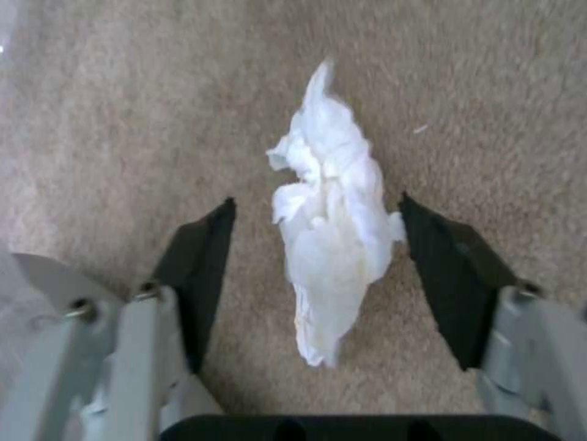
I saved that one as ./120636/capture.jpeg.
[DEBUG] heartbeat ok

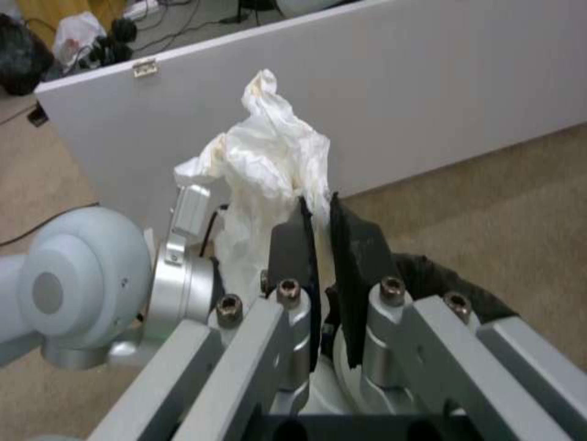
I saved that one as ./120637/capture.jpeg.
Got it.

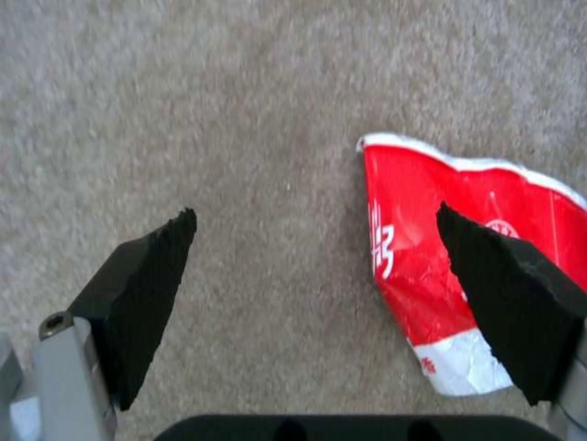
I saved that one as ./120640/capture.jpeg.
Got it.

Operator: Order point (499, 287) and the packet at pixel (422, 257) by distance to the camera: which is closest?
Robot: Point (499, 287)
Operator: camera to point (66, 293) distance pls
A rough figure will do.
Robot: ~5 inches
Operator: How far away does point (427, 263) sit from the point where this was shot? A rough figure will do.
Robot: ~6 inches
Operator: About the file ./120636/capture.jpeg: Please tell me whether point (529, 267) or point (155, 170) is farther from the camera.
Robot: Point (155, 170)
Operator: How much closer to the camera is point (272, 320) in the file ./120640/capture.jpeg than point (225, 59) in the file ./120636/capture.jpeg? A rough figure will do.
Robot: 2 inches
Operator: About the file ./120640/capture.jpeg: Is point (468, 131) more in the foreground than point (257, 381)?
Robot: No
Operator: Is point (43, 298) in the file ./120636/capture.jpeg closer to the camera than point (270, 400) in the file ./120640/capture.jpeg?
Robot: No
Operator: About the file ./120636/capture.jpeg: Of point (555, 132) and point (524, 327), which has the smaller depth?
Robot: Point (524, 327)
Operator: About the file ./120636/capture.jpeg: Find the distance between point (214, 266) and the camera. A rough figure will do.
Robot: ~4 inches
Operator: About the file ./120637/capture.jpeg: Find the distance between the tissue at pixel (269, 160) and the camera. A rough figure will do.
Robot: ~5 inches
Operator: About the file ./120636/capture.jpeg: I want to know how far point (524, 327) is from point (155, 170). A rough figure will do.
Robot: ~9 inches
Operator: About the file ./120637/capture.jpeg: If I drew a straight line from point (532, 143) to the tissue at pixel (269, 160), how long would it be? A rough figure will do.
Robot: ~44 inches
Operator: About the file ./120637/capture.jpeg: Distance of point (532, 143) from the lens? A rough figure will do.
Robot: ~37 inches
